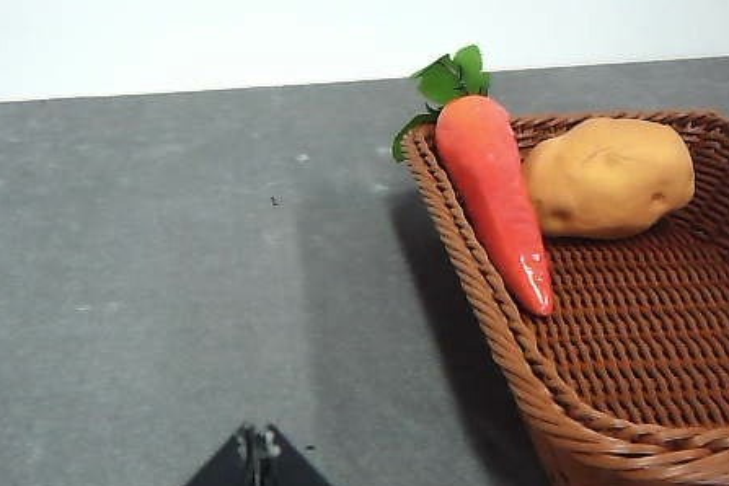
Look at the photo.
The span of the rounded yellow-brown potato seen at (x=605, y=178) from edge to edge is 8.3 centimetres.
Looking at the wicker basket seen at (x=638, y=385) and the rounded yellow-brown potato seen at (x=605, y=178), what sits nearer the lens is the wicker basket.
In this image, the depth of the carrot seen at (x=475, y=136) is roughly 39.0 centimetres.
